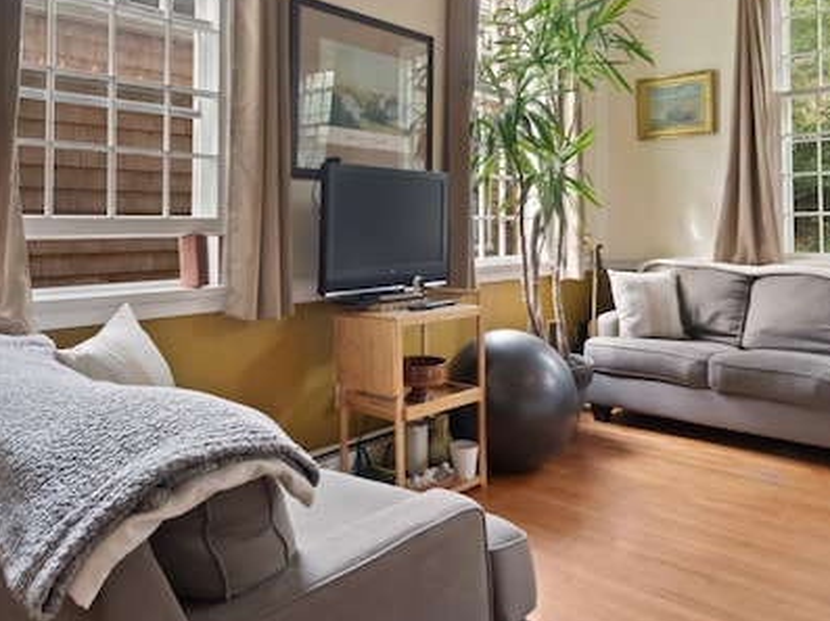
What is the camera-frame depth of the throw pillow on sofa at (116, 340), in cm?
193.5
